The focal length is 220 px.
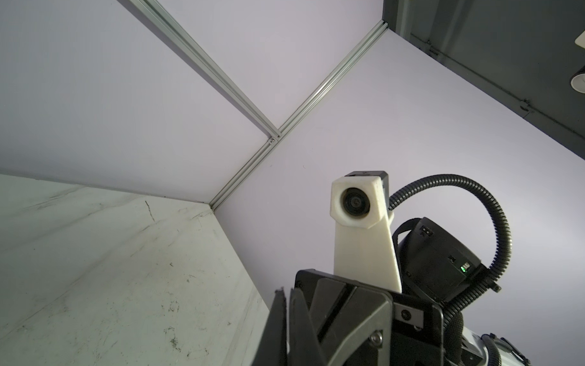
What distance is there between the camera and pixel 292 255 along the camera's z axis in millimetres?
795

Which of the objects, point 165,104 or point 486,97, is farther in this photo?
point 486,97

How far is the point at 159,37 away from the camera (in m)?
0.407

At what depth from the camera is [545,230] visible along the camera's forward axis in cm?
58.2

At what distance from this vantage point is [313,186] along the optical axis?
80.9 centimetres

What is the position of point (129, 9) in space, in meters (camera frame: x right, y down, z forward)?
(-0.273, -0.271, 0.354)

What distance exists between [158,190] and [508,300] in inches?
41.08

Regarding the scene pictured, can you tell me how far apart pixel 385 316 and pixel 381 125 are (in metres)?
0.729

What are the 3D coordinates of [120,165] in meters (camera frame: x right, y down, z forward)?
(-0.434, -0.041, 0.539)

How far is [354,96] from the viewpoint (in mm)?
807

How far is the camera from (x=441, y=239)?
197 millimetres

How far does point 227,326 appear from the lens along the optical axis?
1.782 ft

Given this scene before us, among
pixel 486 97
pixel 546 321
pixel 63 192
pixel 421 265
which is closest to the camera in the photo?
pixel 421 265

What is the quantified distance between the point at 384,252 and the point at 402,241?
0.292 feet

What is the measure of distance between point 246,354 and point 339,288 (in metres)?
0.530

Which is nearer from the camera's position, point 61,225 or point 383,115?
point 61,225

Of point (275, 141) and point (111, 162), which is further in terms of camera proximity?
point (275, 141)

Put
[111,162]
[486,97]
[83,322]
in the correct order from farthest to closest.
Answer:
[486,97]
[111,162]
[83,322]

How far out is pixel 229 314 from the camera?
1.882ft

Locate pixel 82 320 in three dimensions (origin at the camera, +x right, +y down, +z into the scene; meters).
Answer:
(-0.326, 0.200, 0.334)

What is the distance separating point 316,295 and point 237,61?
54.7 cm

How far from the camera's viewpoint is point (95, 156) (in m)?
0.483

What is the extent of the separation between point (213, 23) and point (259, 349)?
1.752 feet
